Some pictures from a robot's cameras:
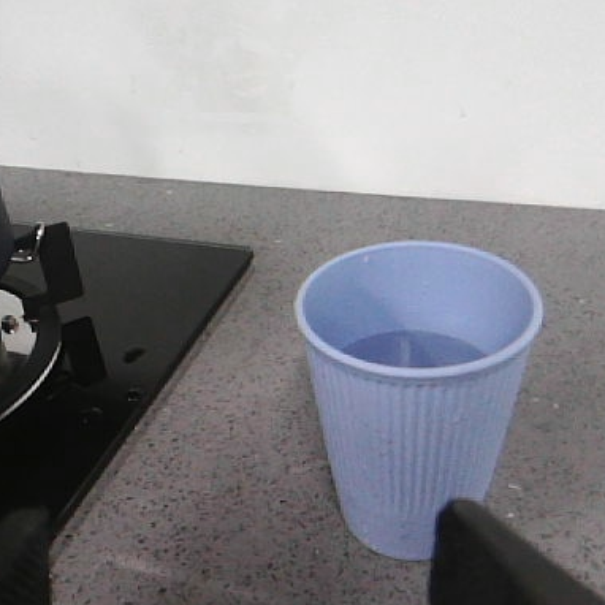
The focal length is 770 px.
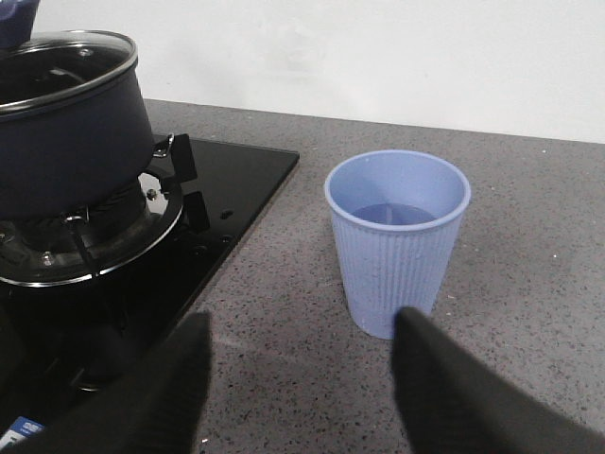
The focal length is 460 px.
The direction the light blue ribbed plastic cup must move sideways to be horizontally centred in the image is left.
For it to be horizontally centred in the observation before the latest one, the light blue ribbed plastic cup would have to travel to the left.
